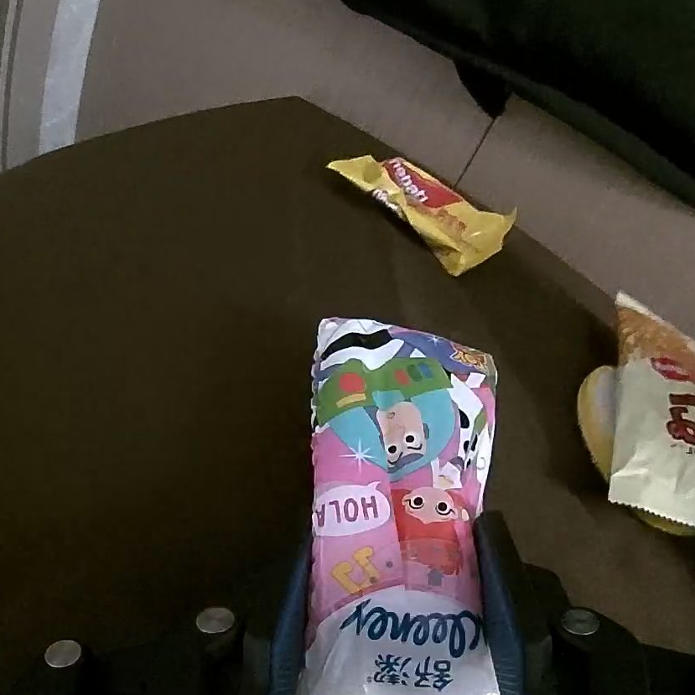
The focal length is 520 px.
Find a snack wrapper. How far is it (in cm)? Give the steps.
Position in the image: (465, 235)
Opposite edges: (343, 176), (498, 251)
Apparent span = sqrt((498 - 343)^2 + (251 - 176)^2) = 172 px
True span: about 10.2 cm
Depth = focal length * true span / apparent span = 520 * 10.2 / 172 = 30.8 cm
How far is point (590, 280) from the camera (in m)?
0.386
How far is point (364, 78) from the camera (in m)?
0.379
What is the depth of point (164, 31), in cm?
41.2
